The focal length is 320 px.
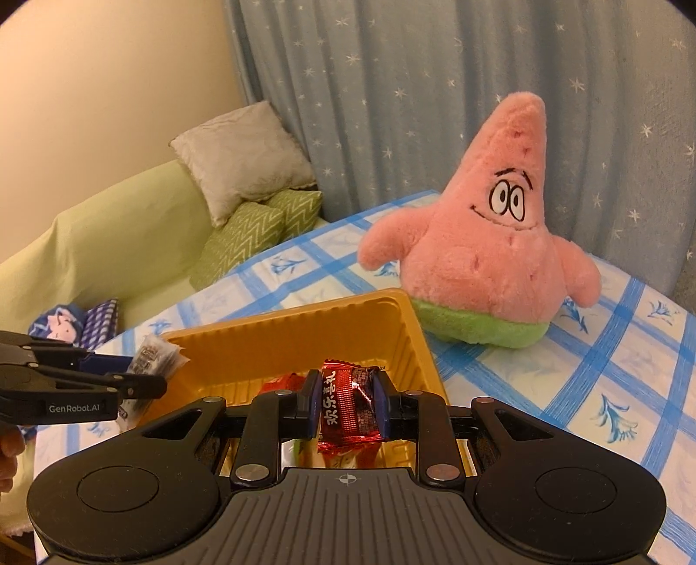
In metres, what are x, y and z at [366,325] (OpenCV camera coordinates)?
(0.018, 0.023, 0.312)

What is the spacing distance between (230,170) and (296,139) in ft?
1.01

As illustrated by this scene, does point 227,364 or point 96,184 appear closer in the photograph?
point 227,364

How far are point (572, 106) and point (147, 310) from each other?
1.39 metres

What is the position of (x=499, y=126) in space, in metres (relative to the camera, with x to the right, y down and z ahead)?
(0.131, -0.151, 0.231)

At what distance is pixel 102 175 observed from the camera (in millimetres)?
1019

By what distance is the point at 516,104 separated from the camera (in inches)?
8.26

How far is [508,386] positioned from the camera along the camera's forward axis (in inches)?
10.85

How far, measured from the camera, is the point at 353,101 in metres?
0.76

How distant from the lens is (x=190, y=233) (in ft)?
3.70

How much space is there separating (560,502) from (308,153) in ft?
4.21

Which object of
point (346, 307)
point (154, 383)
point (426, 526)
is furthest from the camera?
point (346, 307)

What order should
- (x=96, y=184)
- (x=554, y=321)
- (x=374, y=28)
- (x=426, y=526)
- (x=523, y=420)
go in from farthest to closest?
(x=96, y=184)
(x=374, y=28)
(x=554, y=321)
(x=523, y=420)
(x=426, y=526)

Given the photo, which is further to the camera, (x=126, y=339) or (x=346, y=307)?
(x=126, y=339)

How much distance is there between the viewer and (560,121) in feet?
1.40

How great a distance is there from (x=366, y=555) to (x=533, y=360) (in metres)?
0.32

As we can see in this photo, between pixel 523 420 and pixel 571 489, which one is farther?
pixel 523 420

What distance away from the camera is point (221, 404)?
8.8 centimetres

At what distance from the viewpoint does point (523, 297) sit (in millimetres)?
239

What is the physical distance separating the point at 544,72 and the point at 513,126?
34.9cm

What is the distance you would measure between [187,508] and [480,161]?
30.0 centimetres

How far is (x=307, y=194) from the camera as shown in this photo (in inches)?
38.94

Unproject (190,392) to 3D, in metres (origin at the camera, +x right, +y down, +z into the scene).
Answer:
(-0.176, 0.103, 0.323)
